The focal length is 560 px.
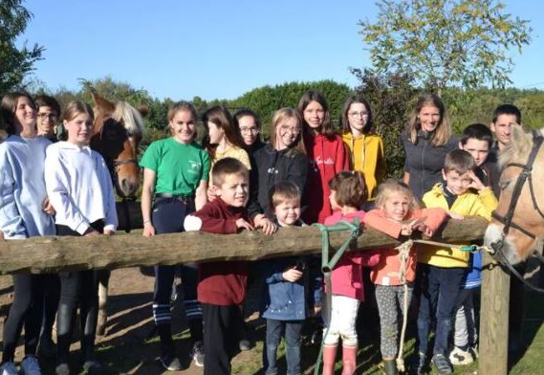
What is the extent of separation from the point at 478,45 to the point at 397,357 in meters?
9.14

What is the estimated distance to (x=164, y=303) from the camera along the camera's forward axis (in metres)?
4.65

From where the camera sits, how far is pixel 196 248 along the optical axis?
333cm

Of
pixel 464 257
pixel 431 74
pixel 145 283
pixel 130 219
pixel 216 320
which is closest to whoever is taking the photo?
pixel 216 320

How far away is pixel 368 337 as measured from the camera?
5.47 meters

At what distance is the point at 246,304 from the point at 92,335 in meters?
2.51

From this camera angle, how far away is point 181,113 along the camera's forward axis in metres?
4.61

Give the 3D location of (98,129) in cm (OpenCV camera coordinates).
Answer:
(-176, -59, 570)

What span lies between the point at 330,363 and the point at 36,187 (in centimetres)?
257

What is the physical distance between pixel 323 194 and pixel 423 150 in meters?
0.97

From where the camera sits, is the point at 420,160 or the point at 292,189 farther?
the point at 420,160

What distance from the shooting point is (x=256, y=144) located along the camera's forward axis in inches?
194

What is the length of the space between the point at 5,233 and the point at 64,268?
1.14m

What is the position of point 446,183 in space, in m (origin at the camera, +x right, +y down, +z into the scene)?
(1.44, -0.03, 4.59)

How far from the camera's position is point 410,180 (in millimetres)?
5058

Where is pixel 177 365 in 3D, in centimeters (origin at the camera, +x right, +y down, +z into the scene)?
(-81, 152, 469)

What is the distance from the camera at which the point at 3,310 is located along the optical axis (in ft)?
21.7

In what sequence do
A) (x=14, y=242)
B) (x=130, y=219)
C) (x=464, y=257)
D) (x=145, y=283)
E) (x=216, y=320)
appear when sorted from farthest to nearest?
1. (x=145, y=283)
2. (x=130, y=219)
3. (x=464, y=257)
4. (x=216, y=320)
5. (x=14, y=242)

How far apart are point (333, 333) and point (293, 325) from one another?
0.32m

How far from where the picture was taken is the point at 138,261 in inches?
128

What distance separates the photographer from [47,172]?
407 centimetres

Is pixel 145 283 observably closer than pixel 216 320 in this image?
No

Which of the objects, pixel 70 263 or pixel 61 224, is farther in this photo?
pixel 61 224
